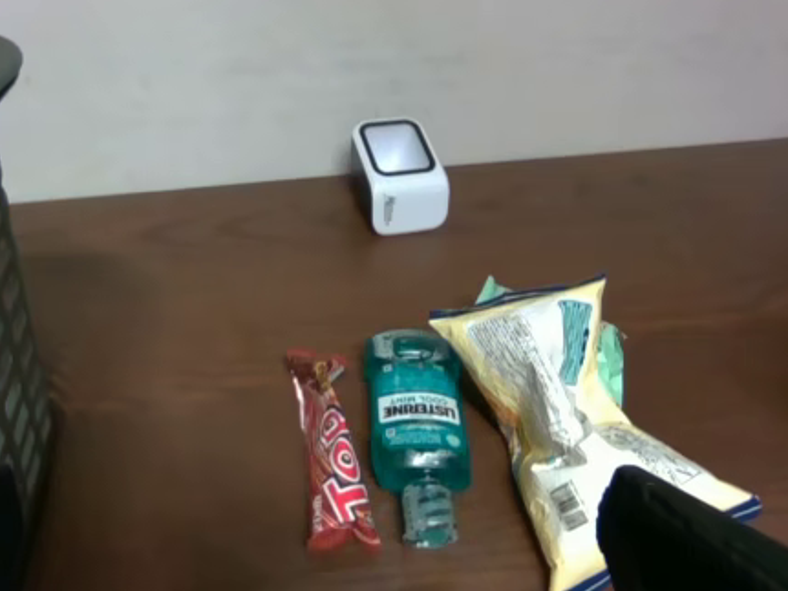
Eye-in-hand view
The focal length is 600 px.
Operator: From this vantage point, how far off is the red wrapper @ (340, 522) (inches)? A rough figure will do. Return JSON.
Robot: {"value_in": 15}
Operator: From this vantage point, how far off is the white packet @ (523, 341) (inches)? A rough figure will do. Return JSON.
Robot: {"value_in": 15}
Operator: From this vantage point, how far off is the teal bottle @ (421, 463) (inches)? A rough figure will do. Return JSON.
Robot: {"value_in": 15}
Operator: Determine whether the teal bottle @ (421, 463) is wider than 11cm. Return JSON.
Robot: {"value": false}
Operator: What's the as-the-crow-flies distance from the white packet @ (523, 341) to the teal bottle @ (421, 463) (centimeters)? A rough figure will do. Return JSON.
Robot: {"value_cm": 11}
